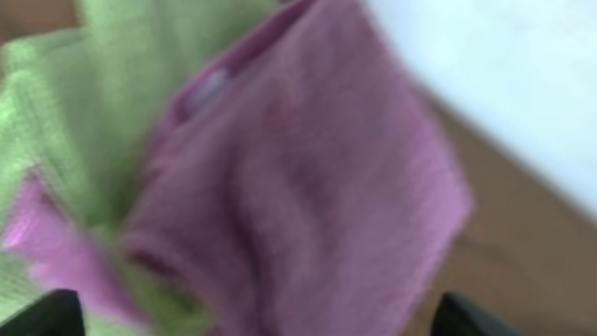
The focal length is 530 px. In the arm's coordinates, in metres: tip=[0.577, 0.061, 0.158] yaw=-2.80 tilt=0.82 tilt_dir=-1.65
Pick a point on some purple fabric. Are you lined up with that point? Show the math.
Purple fabric: at (57, 246)
Spot straight below the gripper: (126, 297)
Offset right in the picture ≈ -0.027 m
Offset up in the picture ≈ 0.018 m
Picture right, in the arm's axes = (cos(yaw), sin(yaw)) = (cos(-2.80), sin(-2.80)) = (-0.942, -0.335)
Picture up, in the arm's axes = (-sin(yaw), cos(yaw)) = (0.335, -0.942)
Move = offset right × picture right + offset up × picture up = -0.027 × (-0.942, -0.335) + 0.018 × (0.335, -0.942) = (0.031, -0.008) m
New position = tip + move = (0.577, 0.061) + (0.031, -0.008) = (0.608, 0.053) m
Length of the move = √(0.031² + (-0.008)²) = 0.032 m
Lined up (within 0.02 m)? 0.032 ≥ 0.02, so no
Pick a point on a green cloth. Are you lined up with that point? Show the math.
Green cloth: at (149, 33)
Spot straight below the gripper: (126, 297)
Offset right in the picture ≈ 0.001 m
Offset up in the picture ≈ 0.107 m
Picture right, in the arm's axes = (cos(yaw), sin(yaw)) = (cos(-2.80), sin(-2.80)) = (-0.942, -0.335)
Picture up, in the arm's axes = (-sin(yaw), cos(yaw)) = (0.335, -0.942)
Move = offset right × picture right + offset up × picture up = 0.001 × (-0.942, -0.335) + 0.107 × (0.335, -0.942) = (0.035, -0.101) m
New position = tip + move = (0.577, 0.061) + (0.035, -0.101) = (0.612, -0.040) m
Length of the move = √(0.035² + (-0.101)²) = 0.107 m
Lined up (within 0.02 m)? 0.107 ≥ 0.02, so no
